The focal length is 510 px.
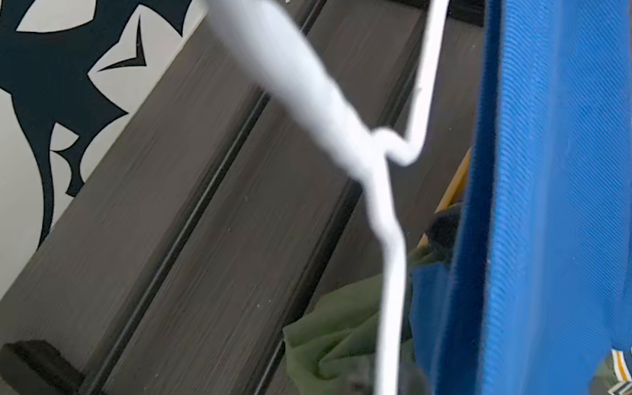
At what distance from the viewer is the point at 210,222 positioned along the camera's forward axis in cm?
60.7

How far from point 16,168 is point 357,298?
43.0cm

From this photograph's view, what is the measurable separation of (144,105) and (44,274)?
218mm

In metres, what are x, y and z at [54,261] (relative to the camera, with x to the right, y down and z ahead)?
(-0.303, 0.062, 0.663)

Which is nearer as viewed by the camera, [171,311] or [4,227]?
[171,311]

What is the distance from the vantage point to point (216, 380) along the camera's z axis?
1.808 ft

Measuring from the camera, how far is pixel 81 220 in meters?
0.67

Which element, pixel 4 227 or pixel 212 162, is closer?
pixel 212 162

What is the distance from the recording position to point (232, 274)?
580mm

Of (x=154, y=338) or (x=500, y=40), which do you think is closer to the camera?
(x=500, y=40)

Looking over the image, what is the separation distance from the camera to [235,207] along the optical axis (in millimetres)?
602

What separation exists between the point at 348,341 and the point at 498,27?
26.3 cm

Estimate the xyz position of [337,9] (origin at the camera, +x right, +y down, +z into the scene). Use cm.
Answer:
(2.9, -23.1, 63.8)

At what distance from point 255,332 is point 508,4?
432 mm

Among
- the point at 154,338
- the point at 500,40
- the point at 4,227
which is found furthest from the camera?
the point at 4,227

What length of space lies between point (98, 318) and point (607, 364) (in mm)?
508

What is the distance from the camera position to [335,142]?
8.7 centimetres

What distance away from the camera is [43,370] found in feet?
1.90

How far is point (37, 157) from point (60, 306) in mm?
162

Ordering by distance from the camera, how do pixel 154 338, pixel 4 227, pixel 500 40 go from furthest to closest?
pixel 4 227, pixel 154 338, pixel 500 40

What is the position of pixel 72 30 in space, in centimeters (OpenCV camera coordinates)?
(-27.7, -18.4, 60.2)

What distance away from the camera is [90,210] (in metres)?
0.67

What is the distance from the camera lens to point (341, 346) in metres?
0.40
